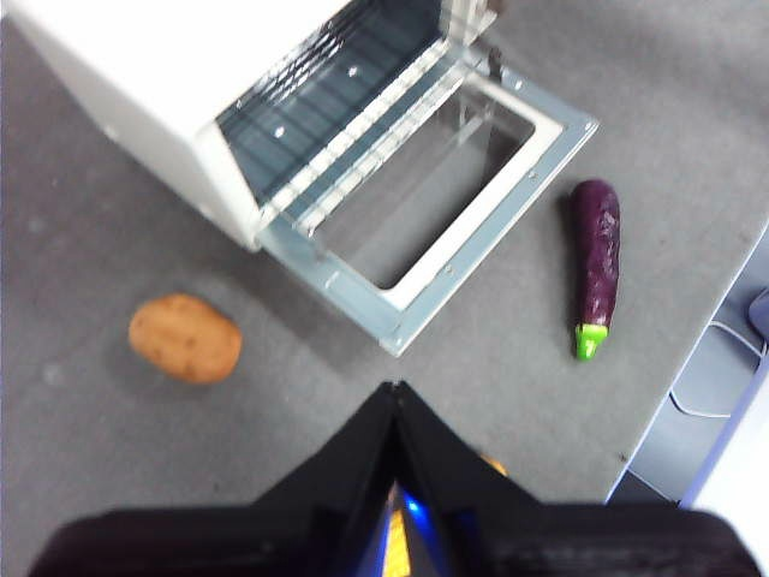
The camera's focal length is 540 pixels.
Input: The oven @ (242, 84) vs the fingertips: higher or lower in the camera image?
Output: higher
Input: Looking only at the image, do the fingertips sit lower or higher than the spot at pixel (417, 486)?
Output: higher
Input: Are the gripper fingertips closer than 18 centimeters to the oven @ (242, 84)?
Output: no
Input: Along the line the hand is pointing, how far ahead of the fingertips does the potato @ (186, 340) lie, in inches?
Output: 11.2 inches
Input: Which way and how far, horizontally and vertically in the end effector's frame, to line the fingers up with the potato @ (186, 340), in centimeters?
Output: 16.4 centimeters left, 11.8 centimeters down
